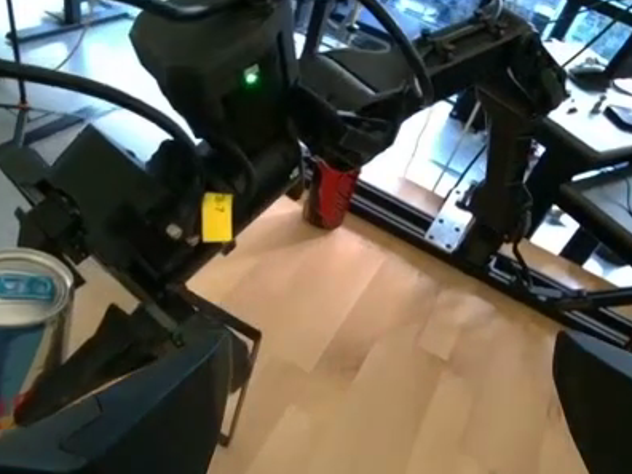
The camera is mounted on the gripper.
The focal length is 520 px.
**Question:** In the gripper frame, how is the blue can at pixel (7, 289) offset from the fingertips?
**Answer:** left 170 mm; down 40 mm; forward 128 mm

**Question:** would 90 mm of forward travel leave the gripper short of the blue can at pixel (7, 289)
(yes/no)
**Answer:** yes

